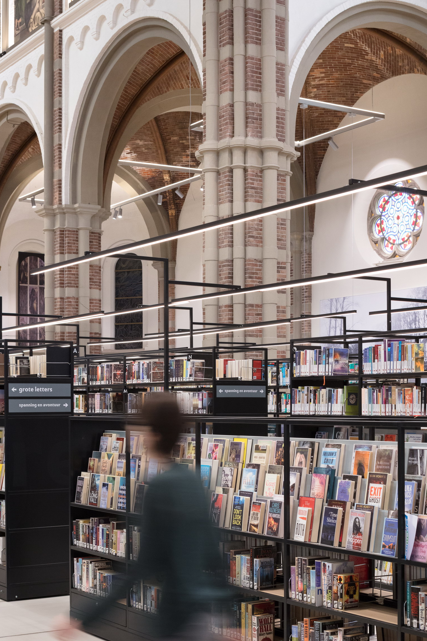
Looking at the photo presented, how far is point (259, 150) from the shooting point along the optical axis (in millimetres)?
10800

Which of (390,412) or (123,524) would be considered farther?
(390,412)

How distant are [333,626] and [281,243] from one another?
23.6 ft

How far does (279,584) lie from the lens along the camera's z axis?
15.0 feet

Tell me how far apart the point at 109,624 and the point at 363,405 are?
16.2 feet

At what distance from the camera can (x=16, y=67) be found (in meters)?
16.5

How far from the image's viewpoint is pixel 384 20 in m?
12.4

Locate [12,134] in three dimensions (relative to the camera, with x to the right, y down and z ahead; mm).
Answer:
(-4308, -3983, 18968)

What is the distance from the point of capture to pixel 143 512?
2831mm

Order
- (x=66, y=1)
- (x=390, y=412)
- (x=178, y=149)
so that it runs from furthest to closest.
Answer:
1. (x=178, y=149)
2. (x=66, y=1)
3. (x=390, y=412)

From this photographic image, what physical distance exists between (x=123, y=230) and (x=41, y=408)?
1884 centimetres

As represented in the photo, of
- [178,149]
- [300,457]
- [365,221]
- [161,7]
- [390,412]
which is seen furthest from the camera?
[178,149]

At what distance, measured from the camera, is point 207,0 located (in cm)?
1100

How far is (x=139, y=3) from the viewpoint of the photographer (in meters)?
13.0

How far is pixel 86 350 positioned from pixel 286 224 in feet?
19.2

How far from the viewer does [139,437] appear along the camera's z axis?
5.54 metres

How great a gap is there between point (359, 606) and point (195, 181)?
1888 centimetres

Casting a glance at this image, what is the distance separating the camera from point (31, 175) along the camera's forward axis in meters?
21.3

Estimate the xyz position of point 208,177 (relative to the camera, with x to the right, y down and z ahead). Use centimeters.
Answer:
(-7, -177, 1096)

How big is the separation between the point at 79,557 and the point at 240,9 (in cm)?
721

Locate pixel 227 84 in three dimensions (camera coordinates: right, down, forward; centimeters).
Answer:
(17, -289, 1080)

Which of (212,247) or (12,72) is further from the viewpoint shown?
(12,72)

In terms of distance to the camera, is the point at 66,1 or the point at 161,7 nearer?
the point at 161,7
